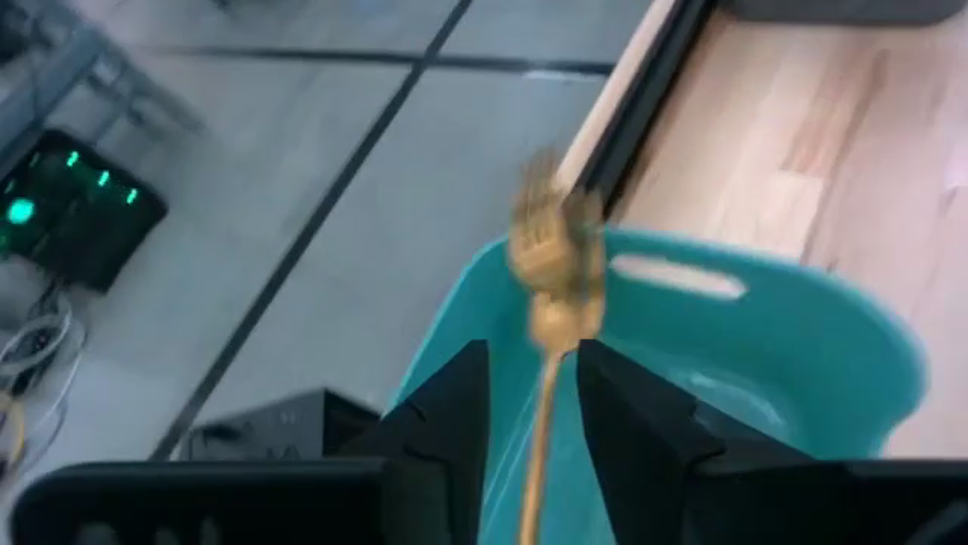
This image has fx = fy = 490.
Question: In the end effector frame, what up/down move lines me up with the gold handle, in millimetres? Just the number. Positive means up.
Answer: -36

Question: remaining end effector advance to the gold handle, in millimetres? Just the number.
Answer: 61

Question: Distance from the end of the fingers to the teal bin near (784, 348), please. Report lengths in millimetres. Just the number.
Answer: 112

Question: Looking at the gripper, is the gold handle off to its left or its right?
Answer: right

